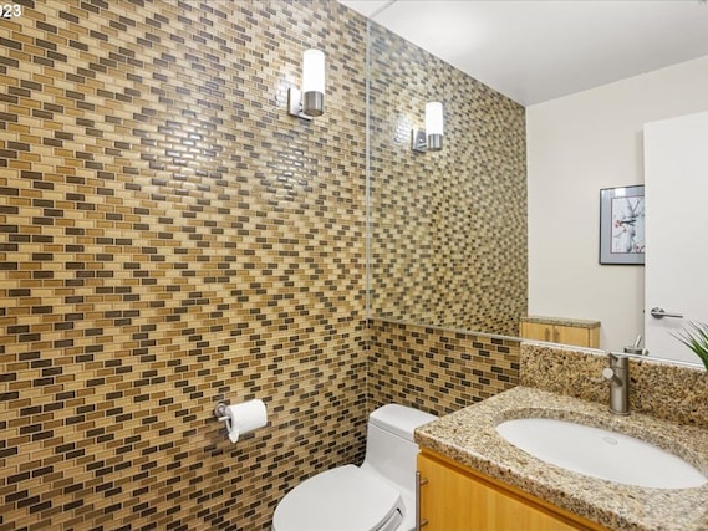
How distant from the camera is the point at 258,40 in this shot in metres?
1.58

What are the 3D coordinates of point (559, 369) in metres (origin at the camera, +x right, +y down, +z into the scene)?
(0.68, 0.34, 1.30)

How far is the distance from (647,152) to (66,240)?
1.73 meters

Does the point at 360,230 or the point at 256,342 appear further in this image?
the point at 360,230

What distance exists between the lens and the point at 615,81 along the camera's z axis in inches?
48.7

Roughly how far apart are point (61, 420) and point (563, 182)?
174cm

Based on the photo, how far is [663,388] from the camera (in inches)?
43.4

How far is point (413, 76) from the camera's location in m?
1.86

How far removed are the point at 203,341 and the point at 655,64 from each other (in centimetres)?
169

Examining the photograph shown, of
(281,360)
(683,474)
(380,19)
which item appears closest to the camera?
(683,474)

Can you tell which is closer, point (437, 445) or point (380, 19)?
point (437, 445)

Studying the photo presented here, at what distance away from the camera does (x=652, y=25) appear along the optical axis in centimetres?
118

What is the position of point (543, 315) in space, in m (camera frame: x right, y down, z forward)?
(0.67, 0.18, 1.39)

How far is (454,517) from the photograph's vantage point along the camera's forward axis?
3.20 feet

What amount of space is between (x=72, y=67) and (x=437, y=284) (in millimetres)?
1486

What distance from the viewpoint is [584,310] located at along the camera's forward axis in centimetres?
131

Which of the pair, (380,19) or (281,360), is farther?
(380,19)

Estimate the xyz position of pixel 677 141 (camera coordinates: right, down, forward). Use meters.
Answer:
(0.93, -0.36, 1.12)

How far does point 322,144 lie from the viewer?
180cm

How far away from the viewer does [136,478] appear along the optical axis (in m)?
1.28

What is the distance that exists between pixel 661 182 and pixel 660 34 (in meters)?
0.44

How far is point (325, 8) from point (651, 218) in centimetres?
158

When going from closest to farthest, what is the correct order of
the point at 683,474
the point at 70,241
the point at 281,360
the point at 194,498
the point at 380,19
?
the point at 683,474 → the point at 70,241 → the point at 194,498 → the point at 281,360 → the point at 380,19
